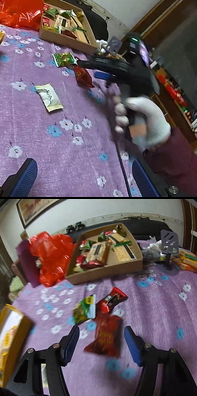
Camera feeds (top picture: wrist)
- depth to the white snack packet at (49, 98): 24 cm
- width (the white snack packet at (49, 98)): 3 cm
